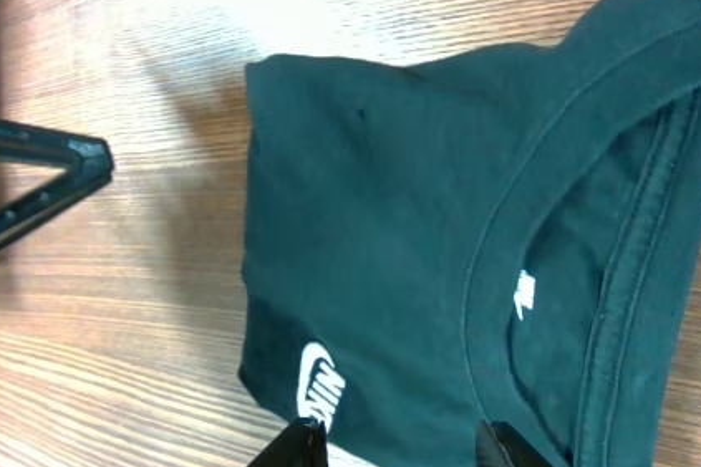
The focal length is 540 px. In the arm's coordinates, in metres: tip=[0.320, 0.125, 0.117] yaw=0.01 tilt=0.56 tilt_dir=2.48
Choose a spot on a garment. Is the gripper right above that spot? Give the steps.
Garment: at (499, 166)
Where the gripper would land: (540, 318)
Error right in the picture ≈ -0.016 m
Error up in the picture ≈ 0.055 m
Picture right, in the arm's axes = (cos(yaw), sin(yaw)) = (cos(0.01), sin(0.01)) = (1.000, 0.010)
Picture up, in the arm's axes = (-sin(yaw), cos(yaw)) = (-0.010, 1.000)
Move = error right * picture right + error up * picture up = -0.016 * (1.000, 0.010) + 0.055 * (-0.010, 1.000) = (-0.017, 0.055) m
New position = tip + move = (0.320, 0.125) + (-0.017, 0.055) = (0.303, 0.180) m
Length of the move = sqrt((-0.017)^2 + 0.055^2) = 0.058 m
Lined up (within 0.02 m)? 0.058 >= 0.02, so no
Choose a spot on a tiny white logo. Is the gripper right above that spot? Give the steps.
Tiny white logo: at (319, 391)
Where the gripper would land: (540, 318)
Error right in the picture ≈ -0.105 m
Error up in the picture ≈ -0.049 m
Picture right, in the arm's axes = (cos(yaw), sin(yaw)) = (cos(0.01), sin(0.01)) = (1.000, 0.010)
Picture up, in the arm's axes = (-sin(yaw), cos(yaw)) = (-0.010, 1.000)
Move = error right * picture right + error up * picture up = -0.105 * (1.000, 0.010) + (-0.049) * (-0.010, 1.000) = (-0.105, -0.050) m
New position = tip + move = (0.320, 0.125) + (-0.105, -0.050) = (0.215, 0.075) m
Length of the move = sqrt((-0.105)^2 + (-0.050)^2) = 0.116 m
Lined up (within 0.02 m)? 0.116 >= 0.02, so no
